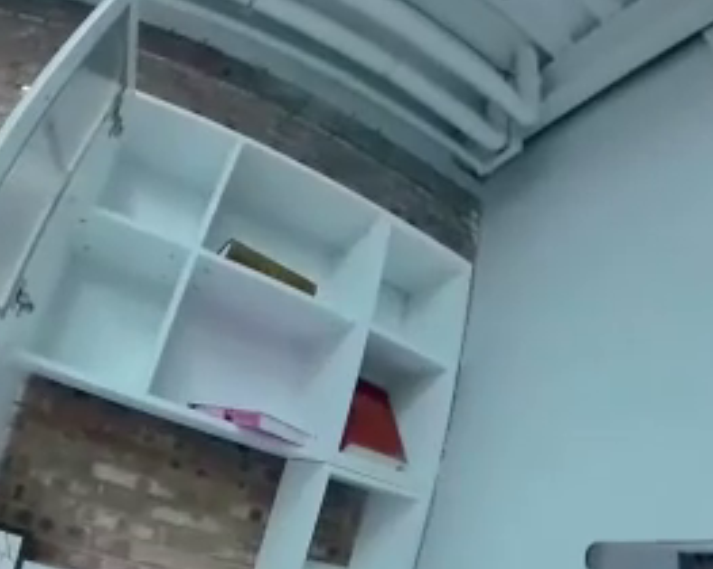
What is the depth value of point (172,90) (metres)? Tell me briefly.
Looks like 1.28 m.
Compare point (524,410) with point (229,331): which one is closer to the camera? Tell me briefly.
Going with point (229,331).
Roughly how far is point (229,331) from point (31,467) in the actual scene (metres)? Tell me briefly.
Around 0.61 m, point to point.
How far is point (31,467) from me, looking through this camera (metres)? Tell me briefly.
Looks like 0.70 m.
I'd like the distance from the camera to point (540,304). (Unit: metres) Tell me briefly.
Maybe 1.37 m.
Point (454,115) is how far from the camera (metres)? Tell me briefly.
1.50 m.
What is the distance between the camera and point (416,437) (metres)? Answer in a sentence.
I'd estimate 1.02 m.
